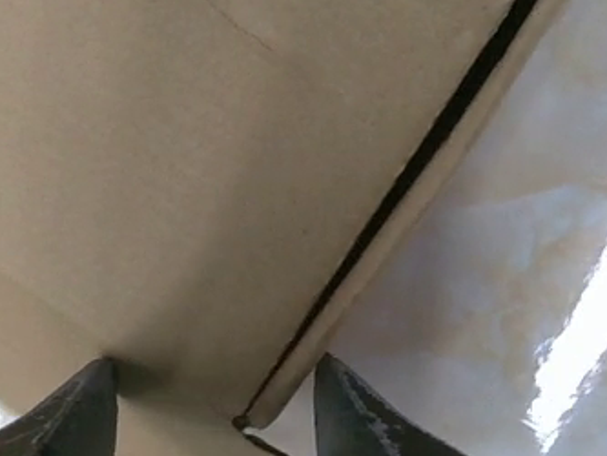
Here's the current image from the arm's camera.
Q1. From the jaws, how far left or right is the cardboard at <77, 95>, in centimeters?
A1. 2.5 centimeters to the left.

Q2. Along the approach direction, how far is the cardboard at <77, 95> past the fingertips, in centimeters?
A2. About 3.0 centimeters.

